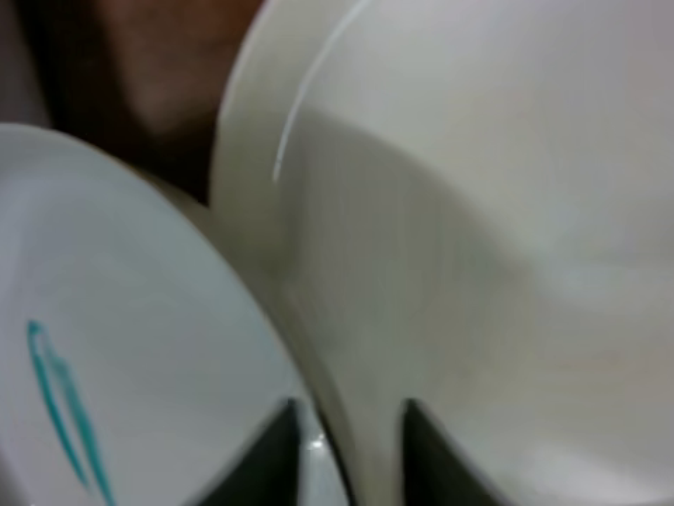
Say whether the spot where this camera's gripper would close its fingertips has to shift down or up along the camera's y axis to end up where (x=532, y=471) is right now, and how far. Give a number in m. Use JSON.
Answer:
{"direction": "down", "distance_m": 0.030}

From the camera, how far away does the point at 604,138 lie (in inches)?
4.43

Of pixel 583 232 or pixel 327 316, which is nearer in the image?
pixel 583 232

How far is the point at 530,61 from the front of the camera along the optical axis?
0.375 ft

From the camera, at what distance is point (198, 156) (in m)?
0.145

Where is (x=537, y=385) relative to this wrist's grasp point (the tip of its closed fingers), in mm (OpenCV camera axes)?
(54, 3, 33)

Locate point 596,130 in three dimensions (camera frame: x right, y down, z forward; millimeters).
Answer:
(66, -31, 113)

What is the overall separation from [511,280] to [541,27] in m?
0.066

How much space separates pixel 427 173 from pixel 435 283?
31 millimetres

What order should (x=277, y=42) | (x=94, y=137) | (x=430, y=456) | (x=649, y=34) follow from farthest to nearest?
(x=94, y=137) > (x=277, y=42) > (x=649, y=34) > (x=430, y=456)

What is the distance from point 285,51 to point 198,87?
0.101ft

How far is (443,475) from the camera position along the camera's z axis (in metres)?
0.062

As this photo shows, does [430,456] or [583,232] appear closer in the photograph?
[430,456]

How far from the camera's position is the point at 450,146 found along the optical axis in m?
0.124

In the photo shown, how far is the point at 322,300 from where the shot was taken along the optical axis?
13.9 centimetres

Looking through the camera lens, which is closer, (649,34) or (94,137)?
(649,34)

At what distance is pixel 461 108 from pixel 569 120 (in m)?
0.027

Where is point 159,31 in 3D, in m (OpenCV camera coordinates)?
(-0.055, -0.069, 0.142)

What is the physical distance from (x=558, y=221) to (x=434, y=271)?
0.036m

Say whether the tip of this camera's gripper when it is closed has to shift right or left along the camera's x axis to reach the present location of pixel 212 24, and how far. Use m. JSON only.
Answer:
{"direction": "left", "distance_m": 0.040}

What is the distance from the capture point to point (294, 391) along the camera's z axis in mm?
131

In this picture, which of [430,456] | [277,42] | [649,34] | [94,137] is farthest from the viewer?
[94,137]

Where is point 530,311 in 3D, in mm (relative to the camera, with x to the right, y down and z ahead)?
(54, 16, 125)

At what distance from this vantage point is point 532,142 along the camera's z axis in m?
0.118

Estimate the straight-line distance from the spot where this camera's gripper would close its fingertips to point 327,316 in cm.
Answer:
4.7

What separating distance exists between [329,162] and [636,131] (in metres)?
0.080

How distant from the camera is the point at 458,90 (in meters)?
0.120
